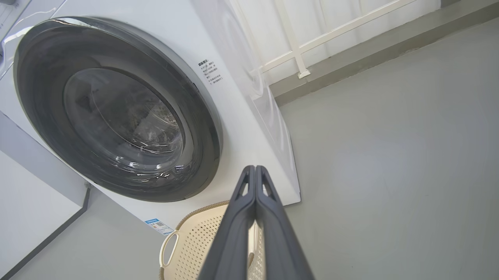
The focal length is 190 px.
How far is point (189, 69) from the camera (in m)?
0.352
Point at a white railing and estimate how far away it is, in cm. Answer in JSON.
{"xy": [298, 49], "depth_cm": 105.9}
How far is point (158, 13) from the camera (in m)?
0.308
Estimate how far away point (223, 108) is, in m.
0.402
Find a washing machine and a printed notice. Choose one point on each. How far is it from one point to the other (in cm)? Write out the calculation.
Washing machine: pixel (135, 91), depth ≈ 39.0 cm
Printed notice: pixel (213, 77), depth ≈ 36.5 cm
Offset in the image plane ≈ 17.0 cm
Depth offset = 39.0 - 36.5 = 2.5 cm
Distance = √(offset in the image plane² + depth offset²) = √(17.0² + 2.5²) = 17.2 cm
